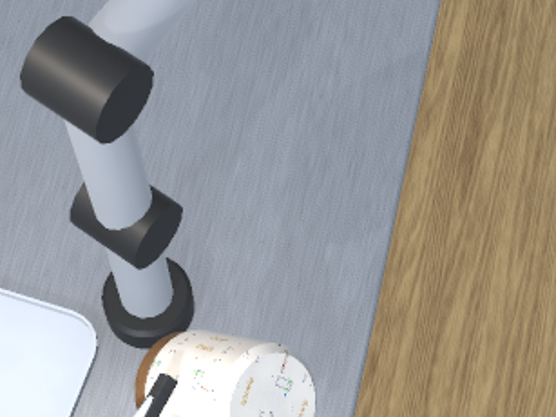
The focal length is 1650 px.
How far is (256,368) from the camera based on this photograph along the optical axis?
3.532 ft

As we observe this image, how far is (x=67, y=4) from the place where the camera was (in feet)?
5.083

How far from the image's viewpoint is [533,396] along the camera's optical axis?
2.241 meters

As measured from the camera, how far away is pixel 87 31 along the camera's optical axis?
105.1 centimetres

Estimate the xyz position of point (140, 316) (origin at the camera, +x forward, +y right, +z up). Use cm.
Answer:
(136.6, -11.4, -8.9)

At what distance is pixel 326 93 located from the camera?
1.499 meters

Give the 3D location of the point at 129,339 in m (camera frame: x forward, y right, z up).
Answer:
(1.379, -0.125, -0.110)

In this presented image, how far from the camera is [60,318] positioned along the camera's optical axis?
140.6 centimetres

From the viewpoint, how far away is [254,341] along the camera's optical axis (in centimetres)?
109.6

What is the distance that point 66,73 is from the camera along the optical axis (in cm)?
103.3

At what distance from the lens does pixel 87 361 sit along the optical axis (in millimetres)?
1388
